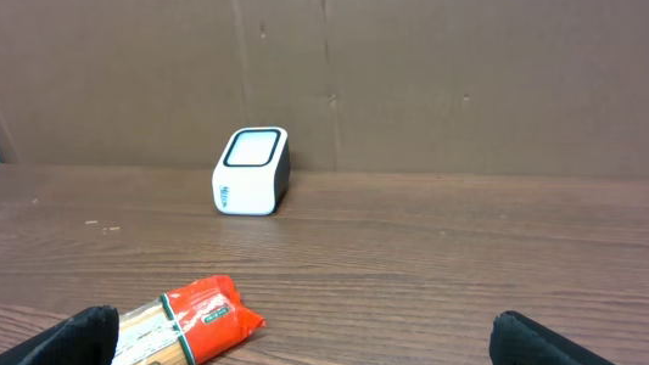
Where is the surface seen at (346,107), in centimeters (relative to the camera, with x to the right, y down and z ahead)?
(3.3, -11.6, 61.6)

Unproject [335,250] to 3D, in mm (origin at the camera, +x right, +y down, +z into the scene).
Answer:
(12, 77, 452)

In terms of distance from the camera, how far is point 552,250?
42.2cm

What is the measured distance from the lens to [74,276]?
442 mm

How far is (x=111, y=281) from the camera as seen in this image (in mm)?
427

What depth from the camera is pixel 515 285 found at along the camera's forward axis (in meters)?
0.378

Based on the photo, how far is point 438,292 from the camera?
0.377 metres

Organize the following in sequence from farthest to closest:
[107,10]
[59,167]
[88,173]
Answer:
1. [59,167]
2. [88,173]
3. [107,10]

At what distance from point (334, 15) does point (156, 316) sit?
452 mm

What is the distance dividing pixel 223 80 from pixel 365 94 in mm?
241

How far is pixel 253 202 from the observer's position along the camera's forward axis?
0.530m

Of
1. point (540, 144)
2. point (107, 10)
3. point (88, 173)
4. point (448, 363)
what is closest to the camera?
point (448, 363)

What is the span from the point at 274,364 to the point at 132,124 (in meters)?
0.609

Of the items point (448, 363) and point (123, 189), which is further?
point (123, 189)

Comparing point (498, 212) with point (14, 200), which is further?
point (14, 200)

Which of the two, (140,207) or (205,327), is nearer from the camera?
(205,327)

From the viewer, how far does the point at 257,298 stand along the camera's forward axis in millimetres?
387

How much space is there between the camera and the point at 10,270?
1.516 feet

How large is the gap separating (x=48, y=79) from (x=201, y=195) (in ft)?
1.498

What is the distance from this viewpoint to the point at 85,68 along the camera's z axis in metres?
0.727

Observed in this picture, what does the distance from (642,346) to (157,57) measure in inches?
28.64

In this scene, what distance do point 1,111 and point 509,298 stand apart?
1.050 metres

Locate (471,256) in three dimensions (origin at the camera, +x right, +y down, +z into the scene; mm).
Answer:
(155, 78, 424)
